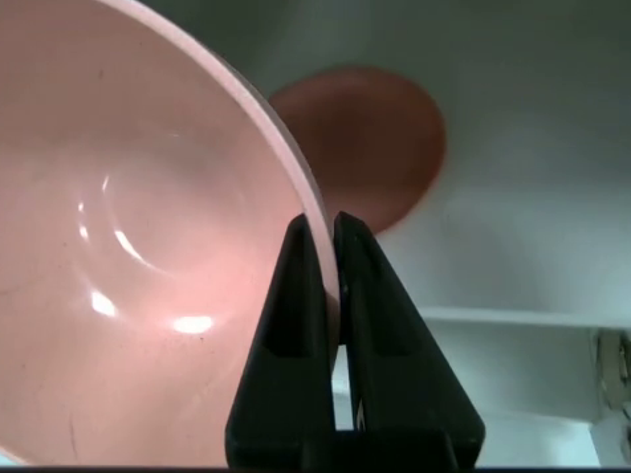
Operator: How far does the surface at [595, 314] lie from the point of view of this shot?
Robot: Somewhere near 213 millimetres.
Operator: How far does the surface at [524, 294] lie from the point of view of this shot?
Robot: Somewhere near 227 millimetres.
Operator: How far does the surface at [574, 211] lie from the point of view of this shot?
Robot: Somewhere near 236 millimetres.
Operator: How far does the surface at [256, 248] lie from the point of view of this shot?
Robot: Somewhere near 146 millimetres.
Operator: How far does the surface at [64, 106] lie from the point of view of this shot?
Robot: Somewhere near 139 millimetres.
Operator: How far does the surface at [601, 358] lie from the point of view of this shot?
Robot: Somewhere near 364 millimetres.
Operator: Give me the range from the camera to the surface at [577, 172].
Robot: Roughly 244 millimetres.
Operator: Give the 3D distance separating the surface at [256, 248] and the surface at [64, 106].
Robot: Around 79 millimetres, point to point.
